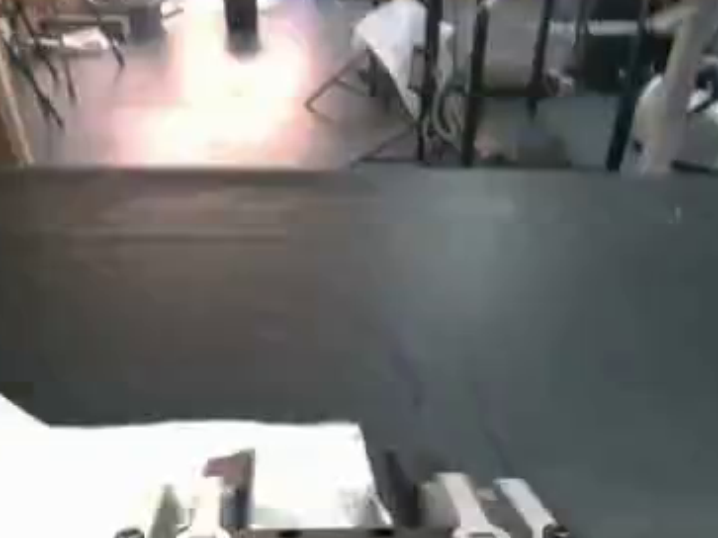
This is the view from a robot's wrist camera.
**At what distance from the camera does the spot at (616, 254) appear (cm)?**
Depth: 41.6 cm.

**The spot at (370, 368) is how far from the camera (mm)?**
316 mm, roughly.

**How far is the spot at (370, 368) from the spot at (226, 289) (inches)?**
I get 4.3 in.

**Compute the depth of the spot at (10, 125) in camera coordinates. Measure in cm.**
I'd estimate 99.7 cm.

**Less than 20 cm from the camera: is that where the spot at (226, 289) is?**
No.

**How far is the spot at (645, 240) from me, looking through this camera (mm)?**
I'd estimate 431 mm.

